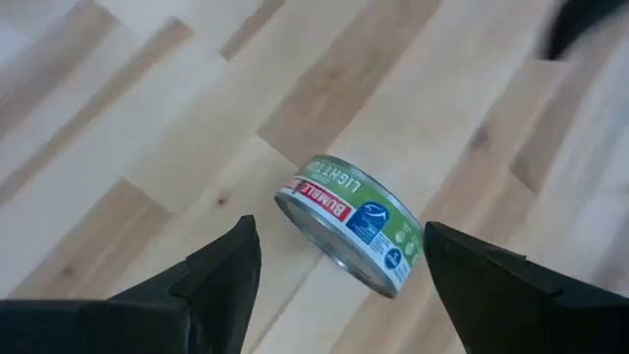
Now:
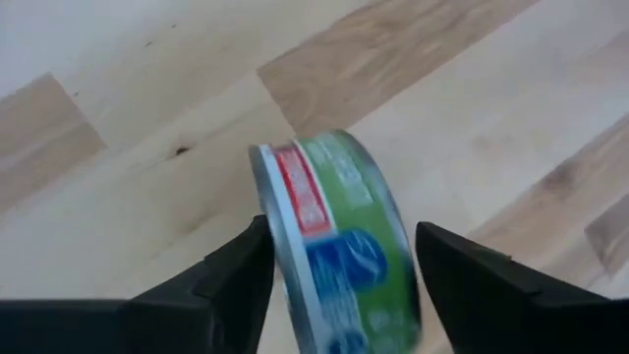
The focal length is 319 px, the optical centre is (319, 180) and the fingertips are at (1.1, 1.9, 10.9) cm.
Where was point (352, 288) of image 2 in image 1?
[378, 229]
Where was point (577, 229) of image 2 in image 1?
[503, 170]
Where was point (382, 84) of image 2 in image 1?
[340, 114]
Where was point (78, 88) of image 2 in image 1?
[142, 181]
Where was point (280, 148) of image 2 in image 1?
[298, 186]
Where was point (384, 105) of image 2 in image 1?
[346, 128]
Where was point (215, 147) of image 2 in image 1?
[244, 191]
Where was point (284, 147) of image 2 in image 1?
[299, 184]
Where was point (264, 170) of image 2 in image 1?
[299, 202]
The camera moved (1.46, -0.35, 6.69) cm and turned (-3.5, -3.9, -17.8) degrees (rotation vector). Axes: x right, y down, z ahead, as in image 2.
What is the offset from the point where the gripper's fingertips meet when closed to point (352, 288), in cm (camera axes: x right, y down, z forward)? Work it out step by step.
Same point in image 1: (378, 229)
Lens distortion: small
Corrected for the turn = (378, 229) rotated by (3.5, 3.9, 17.8) degrees = (385, 229)
Disparity in y = 229 - 288 = -59 px
Pixels from centre = 229 - 180 = 49 px
Depth = (focal length × move down - pixels from centre × move ahead) / disparity = (319 × (-0.35) - 49 × 6.69) / (-59) = (-111.65 - 327.81) / (-59) = -439.46 / (-59) = 7.4 cm
Right of the camera = (x - centre x) × depth / focal length = (352 - 319) × 7.4 / 319 = 0.8 cm
Down from the camera = (y - centre y) × depth / focal length = (288 - 180) × 7.4 / 319 = 2.5 cm
Offset = (right, down, depth) - fingertips = (0.8, 2.5, 7.4) - (1.1, 1.9, 10.9) = (-0.3, 0.6, -3.5) cm
Would the fingertips close on that exact spot? maybe
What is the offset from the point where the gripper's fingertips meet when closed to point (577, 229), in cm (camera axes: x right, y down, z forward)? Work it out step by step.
Same point in image 1: (503, 170)
Lens distortion: small
Corrected for the turn = (503, 170) rotated by (3.5, 3.9, 17.8) degrees = (529, 213)
Disparity in x = 529 - 577 = -48 px
Pixels from centre = 529 - 319 = 210 px
Depth = (focal length × move right - pixels from centre × move ahead) / disparity = (319 × 1.46 - 210 × 6.69) / (-48) = (465.74 - 1404.9) / (-48) = -939.16 / (-48) = 19.6 cm
Right of the camera ≈ 16.1 cm
Down from the camera ≈ 3.1 cm
Offset = (right, down, depth) - fingertips = (16.1, 3.1, 19.6) - (1.1, 1.9, 10.9) = (15.0, 1.2, 8.7) cm
Would the fingertips close on that exact spot? no
